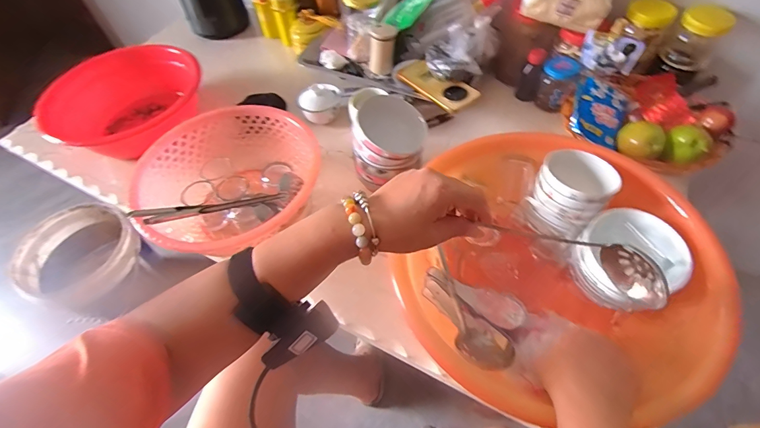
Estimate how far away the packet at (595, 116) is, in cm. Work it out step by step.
Edges: (606, 81), (587, 140)
Actual size ≈ 10.8 cm
Size in pixels = √((606 - 587)² + (140 - 81)²) = 62 px
Focal length ≈ 380 px
Distance from the camera = focal length × actual size / size in pixels = 380 × 10.8 / 62 = 66.2 cm
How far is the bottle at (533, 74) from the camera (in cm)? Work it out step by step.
Edges: (538, 47), (523, 101)
Actual size ≈ 11.1 cm
Size in pixels = √((538 - 523)² + (101 - 47)²) = 56 px
Distance from the camera = focal length × actual size / size in pixels = 380 × 11.1 / 56 = 75.3 cm
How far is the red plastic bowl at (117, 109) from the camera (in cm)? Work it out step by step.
Edges: (64, 143), (188, 51)
Actual size ≈ 31.3 cm
Size in pixels = √((188 - 64)² + (143 - 51)²) = 154 px
Distance from the camera = focal length × actual size / size in pixels = 380 × 31.3 / 154 = 77.2 cm
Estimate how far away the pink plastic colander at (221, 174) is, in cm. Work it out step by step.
Edges: (131, 178), (317, 178)
Actual size ≈ 31.2 cm
Size in pixels = 317 - 131 = 186 px
Distance from the camera = focal length × actual size / size in pixels = 380 × 31.2 / 186 = 63.7 cm
